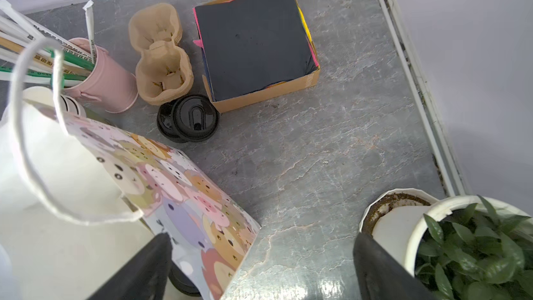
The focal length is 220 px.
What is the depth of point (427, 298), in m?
0.062
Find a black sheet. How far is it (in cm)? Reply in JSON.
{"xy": [252, 31], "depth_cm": 42.3}
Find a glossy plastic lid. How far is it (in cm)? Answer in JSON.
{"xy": [195, 112], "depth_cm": 40.3}
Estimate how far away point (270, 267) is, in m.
0.361
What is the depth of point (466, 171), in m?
0.389
